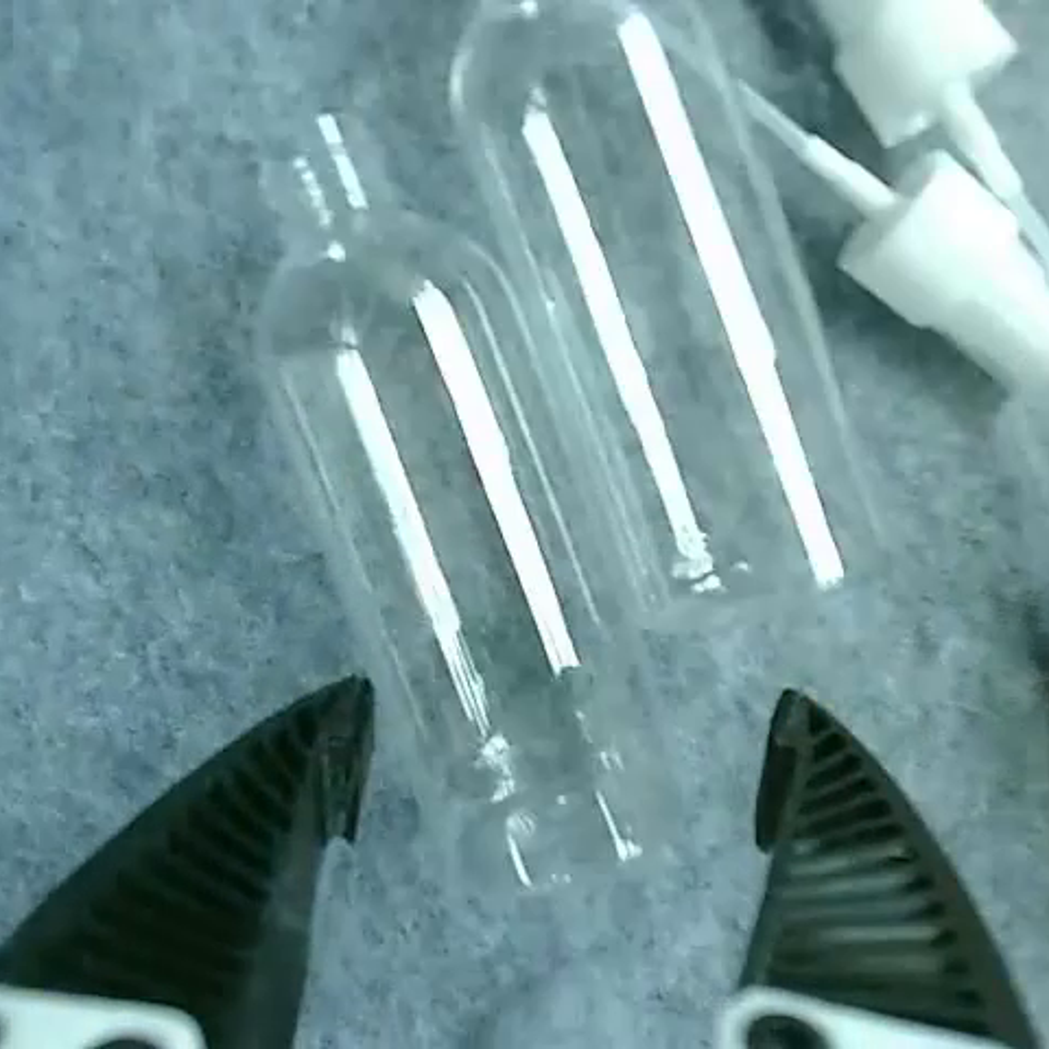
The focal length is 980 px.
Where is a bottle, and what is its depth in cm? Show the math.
Position in the image: (499, 650)
Edges: (319, 116), (578, 880)
Size in the image = √((578 − 319)² + (880 − 116)²) = 807 px
Actual size ≈ 14.0 cm
Distance from the camera = focal length × actual size ÷ size in the image = 980 × 14.0 ÷ 807 = 17.0 cm
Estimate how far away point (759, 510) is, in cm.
17.4
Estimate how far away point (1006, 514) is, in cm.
17.6
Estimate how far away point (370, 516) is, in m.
0.17
